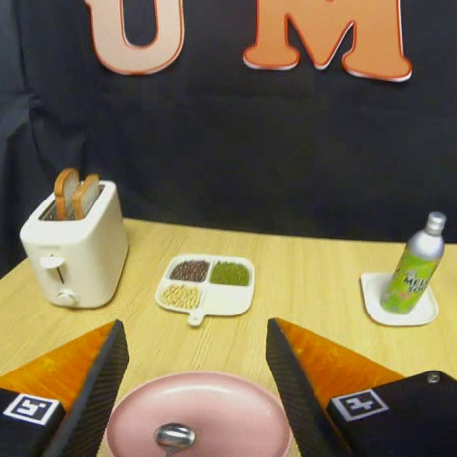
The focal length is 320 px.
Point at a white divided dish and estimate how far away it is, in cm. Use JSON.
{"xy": [225, 300], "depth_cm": 49.4}
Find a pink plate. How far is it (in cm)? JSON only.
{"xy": [230, 410], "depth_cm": 29.5}
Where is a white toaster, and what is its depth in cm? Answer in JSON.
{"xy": [77, 248], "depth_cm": 42.3}
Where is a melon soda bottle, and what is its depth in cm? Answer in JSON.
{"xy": [422, 253], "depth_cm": 35.4}
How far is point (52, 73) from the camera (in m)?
0.784
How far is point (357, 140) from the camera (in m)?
0.614
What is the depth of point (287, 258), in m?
0.619
